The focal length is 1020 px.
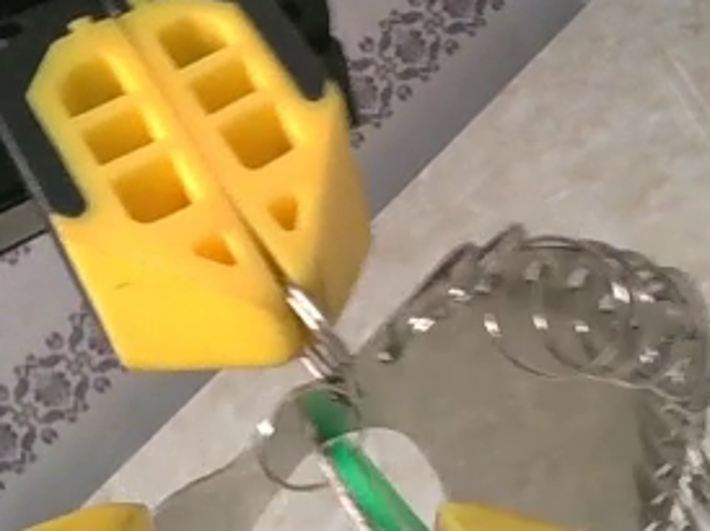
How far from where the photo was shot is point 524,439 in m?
0.169

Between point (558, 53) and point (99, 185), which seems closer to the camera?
point (99, 185)

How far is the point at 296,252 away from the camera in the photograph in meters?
0.152

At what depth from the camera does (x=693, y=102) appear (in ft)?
2.270

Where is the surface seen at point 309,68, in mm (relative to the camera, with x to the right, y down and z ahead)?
(-8, -33, 167)

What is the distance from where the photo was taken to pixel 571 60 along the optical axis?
0.839 m

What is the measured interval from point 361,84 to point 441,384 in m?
0.736

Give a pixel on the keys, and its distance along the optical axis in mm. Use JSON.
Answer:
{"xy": [371, 488], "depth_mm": 150}

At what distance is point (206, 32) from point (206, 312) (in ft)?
0.168

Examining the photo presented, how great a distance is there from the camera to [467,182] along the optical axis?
31.61 inches

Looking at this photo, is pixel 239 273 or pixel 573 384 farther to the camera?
pixel 573 384

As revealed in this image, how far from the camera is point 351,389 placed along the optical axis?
154mm

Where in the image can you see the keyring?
(599, 317)

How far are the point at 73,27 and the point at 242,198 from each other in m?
0.046

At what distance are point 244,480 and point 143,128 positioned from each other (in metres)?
0.058

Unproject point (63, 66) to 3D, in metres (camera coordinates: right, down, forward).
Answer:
(-0.049, -0.033, 0.165)

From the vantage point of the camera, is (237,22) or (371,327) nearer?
(237,22)

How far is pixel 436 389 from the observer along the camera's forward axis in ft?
0.534

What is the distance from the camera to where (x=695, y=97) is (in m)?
0.694
